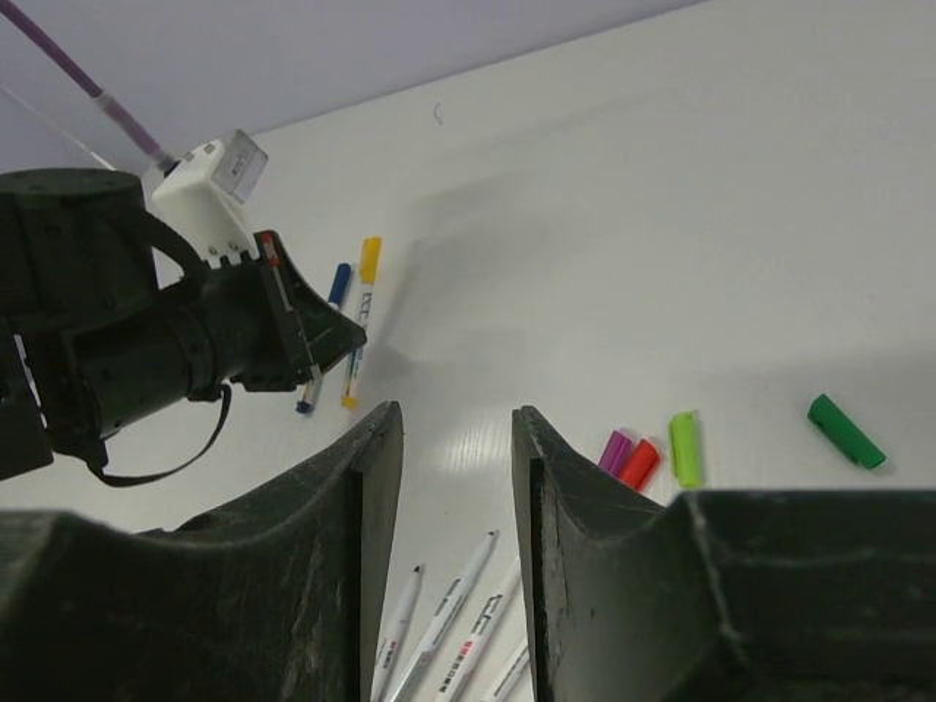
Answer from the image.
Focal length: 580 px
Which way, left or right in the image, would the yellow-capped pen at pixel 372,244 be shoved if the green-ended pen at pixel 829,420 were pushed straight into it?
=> left
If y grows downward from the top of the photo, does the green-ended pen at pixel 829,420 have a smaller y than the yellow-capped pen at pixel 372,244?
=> no
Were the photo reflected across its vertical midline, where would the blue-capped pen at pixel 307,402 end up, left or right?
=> right
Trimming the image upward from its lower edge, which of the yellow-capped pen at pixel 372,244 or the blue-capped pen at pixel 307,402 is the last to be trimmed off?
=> the yellow-capped pen
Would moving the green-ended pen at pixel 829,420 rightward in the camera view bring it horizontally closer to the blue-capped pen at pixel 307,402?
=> no
